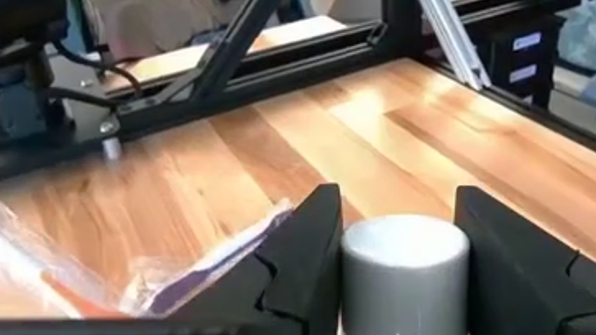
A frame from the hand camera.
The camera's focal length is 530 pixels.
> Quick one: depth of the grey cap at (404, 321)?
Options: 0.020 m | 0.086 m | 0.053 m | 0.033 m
0.086 m
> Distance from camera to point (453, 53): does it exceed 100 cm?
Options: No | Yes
No
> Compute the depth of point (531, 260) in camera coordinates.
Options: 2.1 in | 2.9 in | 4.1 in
2.9 in
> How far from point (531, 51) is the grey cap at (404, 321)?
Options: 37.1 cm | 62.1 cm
62.1 cm
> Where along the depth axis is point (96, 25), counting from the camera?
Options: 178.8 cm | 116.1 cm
178.8 cm
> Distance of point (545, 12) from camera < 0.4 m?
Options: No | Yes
No
